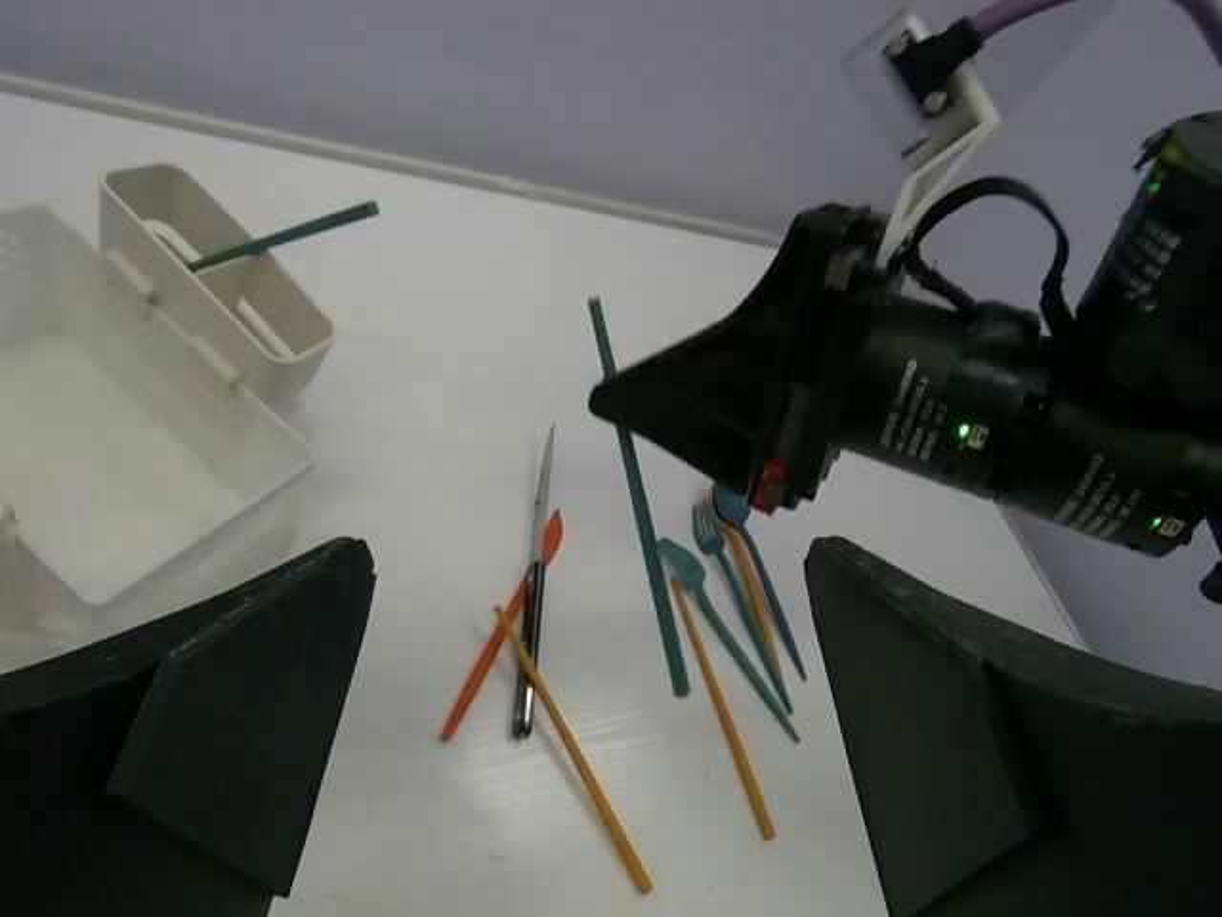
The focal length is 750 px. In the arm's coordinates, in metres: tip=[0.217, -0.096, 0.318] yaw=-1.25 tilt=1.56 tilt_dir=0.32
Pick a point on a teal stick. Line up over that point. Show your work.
Teal stick: at (363, 211)
Spot straight below the gripper: (329, 854)
Error right in the image ≈ -0.070 m, ignoring height (the point only appears right of the landing spot because of the viewpoint)
Error up in the image ≈ 0.231 m
Image right, in the arm's axes = (cos(yaw), sin(yaw)) = (cos(-1.25), sin(-1.25)) = (0.315, -0.949)
Image up, in the arm's axes = (-sin(yaw), cos(yaw)) = (0.949, 0.315)
Move = error right · image right + error up · image up = -0.070 · (0.315, -0.949) + 0.231 · (0.949, 0.315) = (0.197, 0.139) m
Goal = tip + move = (0.217, -0.096) + (0.197, 0.139) = (0.414, 0.043) m
Distance to move = √(0.197² + 0.139²) = 0.241 m
Lined up already (within 0.02 m)? 0.241 ≥ 0.02, so no
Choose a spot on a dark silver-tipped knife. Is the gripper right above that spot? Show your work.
Dark silver-tipped knife: at (531, 616)
Spot straight below the gripper: (329, 854)
Error right in the image ≈ 0.093 m
Error up in the image ≈ 0.147 m
Image right, in the arm's axes = (cos(yaw), sin(yaw)) = (cos(-1.25), sin(-1.25)) = (0.315, -0.949)
Image up, in the arm's axes = (-sin(yaw), cos(yaw)) = (0.949, 0.315)
Move = error right · image right + error up · image up = 0.093 · (0.315, -0.949) + 0.147 · (0.949, 0.315) = (0.169, -0.042) m
Goal = tip + move = (0.217, -0.096) + (0.169, -0.042) = (0.386, -0.138) m
Distance to move = √(0.169² + (-0.042)²) = 0.174 m
Lined up (within 0.02 m)? 0.174 ≥ 0.02, so no
